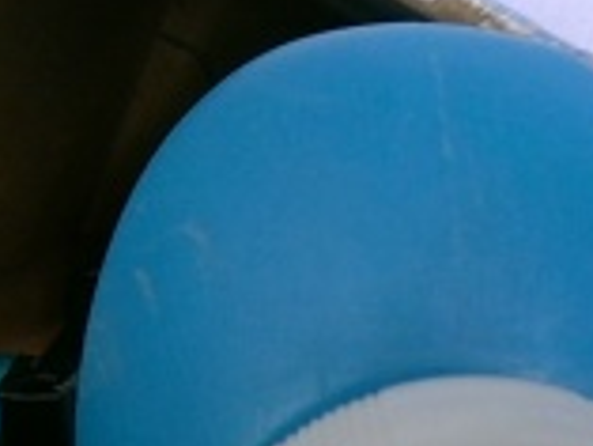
Give the depth of the blue bottle near <406, 277> relative to the camera.
3 in
Distance of the point at <273, 379> from the lens?
3 in
Say the depth of the point at <73, 190>.
10 in
Between the point at <5, 425> and the point at <84, 134>, which is nearer the lens?
the point at <5, 425>
Check which of the point at <489, 304> and the point at <16, 190> is farther from the camera.
the point at <16, 190>
What's the depth of the point at <1, 134> in this frame?
6 in
